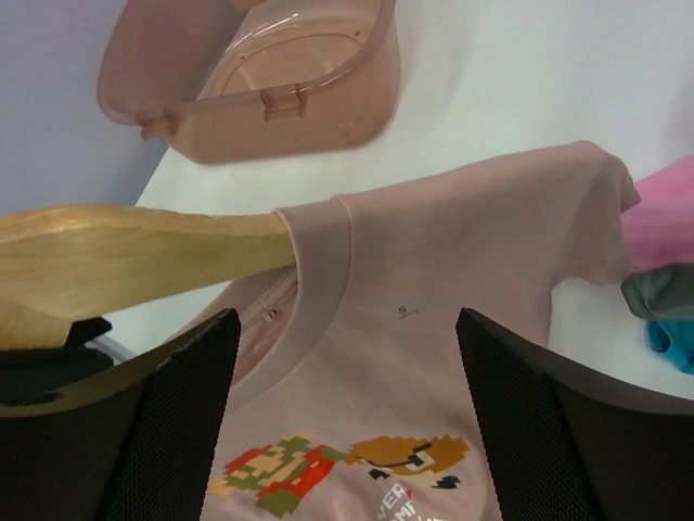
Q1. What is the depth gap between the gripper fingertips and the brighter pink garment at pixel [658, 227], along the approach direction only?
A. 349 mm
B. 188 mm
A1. B

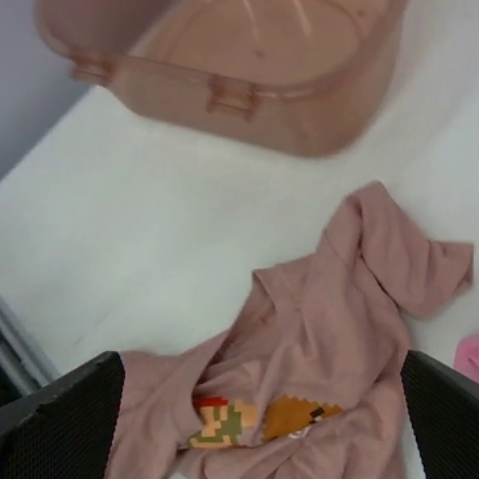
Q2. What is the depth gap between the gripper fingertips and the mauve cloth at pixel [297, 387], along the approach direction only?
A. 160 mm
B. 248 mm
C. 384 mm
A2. A

